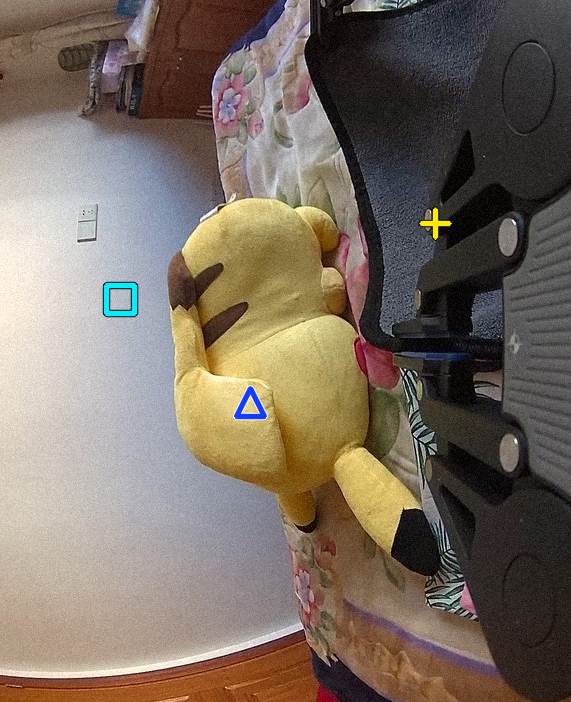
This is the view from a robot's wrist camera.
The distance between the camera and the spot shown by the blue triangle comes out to thirty-eight centimetres.
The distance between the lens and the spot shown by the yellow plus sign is nine centimetres.
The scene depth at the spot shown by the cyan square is one hundred thirty-three centimetres.
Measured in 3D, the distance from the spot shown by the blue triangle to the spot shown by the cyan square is one hundred seventeen centimetres.
